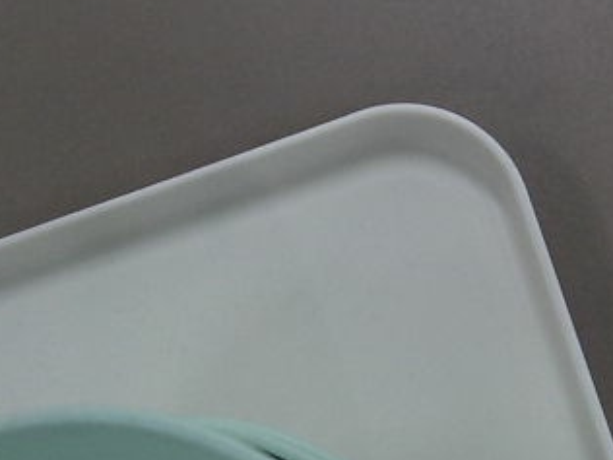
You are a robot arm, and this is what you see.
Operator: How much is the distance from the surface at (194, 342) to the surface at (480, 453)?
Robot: About 8.4 cm.
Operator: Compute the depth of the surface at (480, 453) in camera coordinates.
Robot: About 22.7 cm.
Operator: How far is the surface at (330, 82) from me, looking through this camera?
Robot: About 25.7 cm.
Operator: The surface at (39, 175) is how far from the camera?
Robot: About 27.3 cm.
